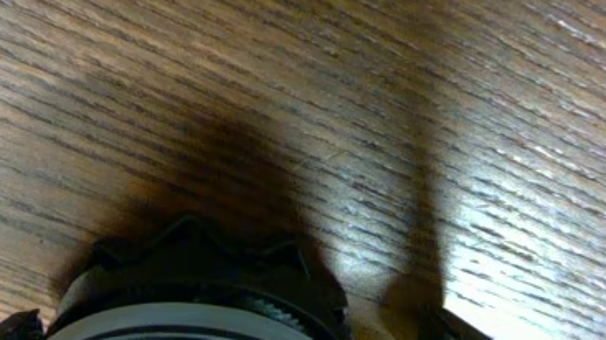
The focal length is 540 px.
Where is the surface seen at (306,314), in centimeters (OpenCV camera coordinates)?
(0.0, 2.1, 7.8)

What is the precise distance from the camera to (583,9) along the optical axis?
0.236 feet

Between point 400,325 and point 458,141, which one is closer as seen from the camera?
point 458,141

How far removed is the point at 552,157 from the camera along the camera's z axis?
0.276 feet

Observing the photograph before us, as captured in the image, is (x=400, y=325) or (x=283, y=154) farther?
(x=400, y=325)

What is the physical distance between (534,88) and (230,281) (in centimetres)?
5.0

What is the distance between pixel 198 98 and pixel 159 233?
0.98 inches

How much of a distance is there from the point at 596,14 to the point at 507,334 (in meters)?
0.060

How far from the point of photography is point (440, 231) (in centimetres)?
9.1

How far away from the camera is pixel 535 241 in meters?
0.093

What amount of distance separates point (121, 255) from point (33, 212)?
1.7 centimetres

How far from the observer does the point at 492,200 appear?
88 millimetres

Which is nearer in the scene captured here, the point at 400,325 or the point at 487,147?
the point at 487,147

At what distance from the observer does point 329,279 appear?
3.76 inches

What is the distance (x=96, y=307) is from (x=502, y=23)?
2.62 inches

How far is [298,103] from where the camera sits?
0.077 m

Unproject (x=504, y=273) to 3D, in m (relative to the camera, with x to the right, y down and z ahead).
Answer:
(0.034, 0.017, 0.097)

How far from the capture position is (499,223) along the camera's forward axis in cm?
9.0

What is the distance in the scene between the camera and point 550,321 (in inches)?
4.09

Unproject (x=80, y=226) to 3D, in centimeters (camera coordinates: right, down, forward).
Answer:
(-3.8, 1.0, 8.7)

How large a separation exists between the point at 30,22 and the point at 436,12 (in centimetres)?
5.4
